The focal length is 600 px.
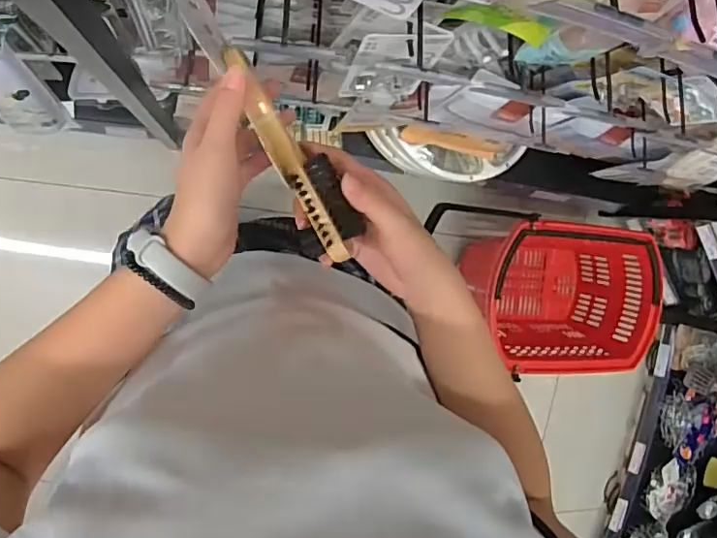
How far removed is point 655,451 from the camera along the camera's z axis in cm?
174.5

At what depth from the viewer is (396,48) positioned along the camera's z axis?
0.62 m

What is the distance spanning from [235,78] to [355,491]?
249 millimetres

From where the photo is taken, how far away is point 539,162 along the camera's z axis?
1.38 m

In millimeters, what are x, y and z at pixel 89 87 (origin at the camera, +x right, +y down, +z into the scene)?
(-581, -402, 1172)

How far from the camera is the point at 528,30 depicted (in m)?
0.53

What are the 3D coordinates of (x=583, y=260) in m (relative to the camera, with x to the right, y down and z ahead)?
(0.658, -0.016, 1.649)

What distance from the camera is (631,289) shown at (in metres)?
1.45

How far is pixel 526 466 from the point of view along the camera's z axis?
44.8cm

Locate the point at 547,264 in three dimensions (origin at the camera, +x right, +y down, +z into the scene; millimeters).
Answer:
(561, -7, 1700)

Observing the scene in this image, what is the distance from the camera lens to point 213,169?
1.136 ft

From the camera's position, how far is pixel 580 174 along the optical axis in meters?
1.43

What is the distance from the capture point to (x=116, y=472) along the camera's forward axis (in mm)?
228
